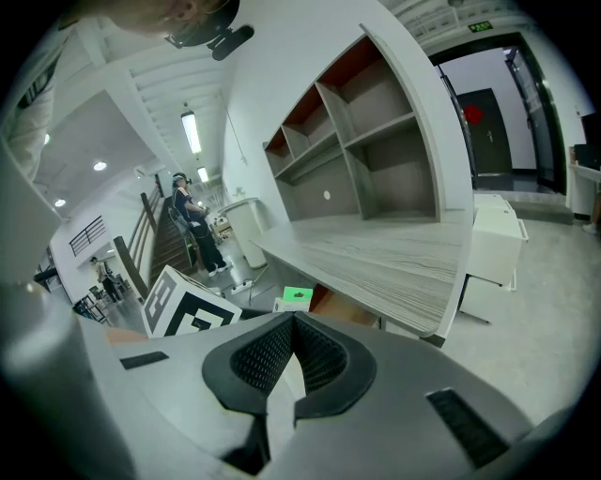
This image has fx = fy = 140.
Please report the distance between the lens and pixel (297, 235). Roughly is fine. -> 588 mm
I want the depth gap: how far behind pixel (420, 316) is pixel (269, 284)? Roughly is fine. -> 970 mm
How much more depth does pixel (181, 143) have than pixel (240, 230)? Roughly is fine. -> 476 mm
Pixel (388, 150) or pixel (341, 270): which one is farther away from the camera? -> pixel (388, 150)
